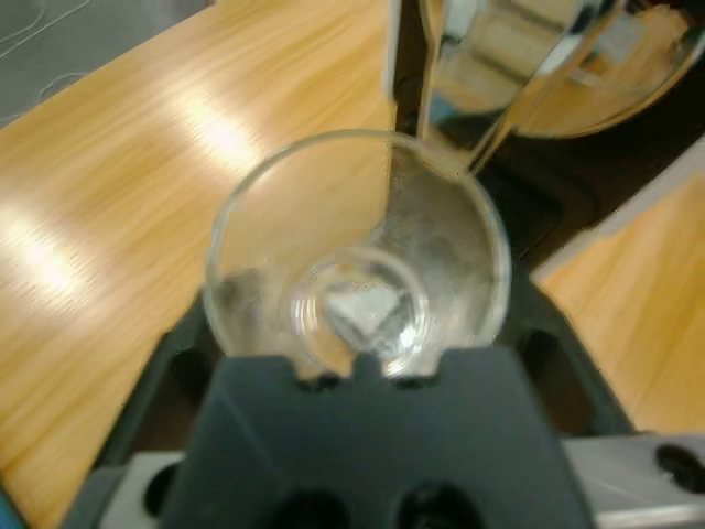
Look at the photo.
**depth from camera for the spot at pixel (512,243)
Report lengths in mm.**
The spot at pixel (512,243) sits about 144 mm away.

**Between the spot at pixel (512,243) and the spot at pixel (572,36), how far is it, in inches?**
Somewhere around 3.6 in.

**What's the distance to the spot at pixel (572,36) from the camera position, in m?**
The depth is 0.062 m.

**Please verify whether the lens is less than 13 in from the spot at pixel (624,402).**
Yes

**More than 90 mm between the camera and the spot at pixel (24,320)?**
Yes

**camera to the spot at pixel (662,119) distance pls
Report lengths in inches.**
Maybe 3.0 in.

